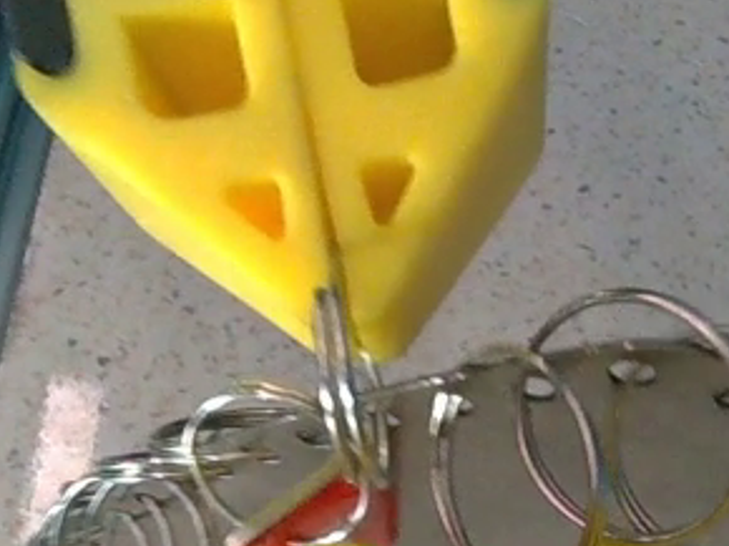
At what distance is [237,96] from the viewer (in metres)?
0.100

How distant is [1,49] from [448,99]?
0.345 meters

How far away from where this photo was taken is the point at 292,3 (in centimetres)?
9.0

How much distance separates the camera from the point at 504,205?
103 mm

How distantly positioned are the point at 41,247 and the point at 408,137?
0.278 metres

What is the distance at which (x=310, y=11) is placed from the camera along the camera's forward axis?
0.090 m

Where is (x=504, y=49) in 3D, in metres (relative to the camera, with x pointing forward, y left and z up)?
(0.090, -0.013, 0.021)

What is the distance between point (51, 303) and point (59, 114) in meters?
0.254

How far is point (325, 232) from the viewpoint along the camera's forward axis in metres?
0.091

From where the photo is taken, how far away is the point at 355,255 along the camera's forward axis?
0.091m

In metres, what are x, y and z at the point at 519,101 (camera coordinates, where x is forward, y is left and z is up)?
(0.093, -0.015, 0.016)

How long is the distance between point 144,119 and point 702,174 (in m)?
0.294

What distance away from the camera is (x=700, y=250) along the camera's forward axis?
0.331m

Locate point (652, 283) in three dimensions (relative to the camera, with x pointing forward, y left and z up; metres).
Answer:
(0.326, -0.097, -0.003)

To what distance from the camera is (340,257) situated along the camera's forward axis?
0.091 metres

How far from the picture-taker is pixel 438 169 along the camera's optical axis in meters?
0.090
